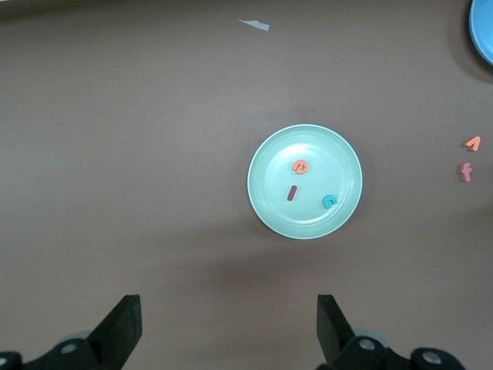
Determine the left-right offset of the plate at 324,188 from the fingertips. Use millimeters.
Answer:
My estimate is 144 mm to the right.
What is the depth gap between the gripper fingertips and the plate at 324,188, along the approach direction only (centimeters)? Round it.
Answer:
About 37 cm along the axis.
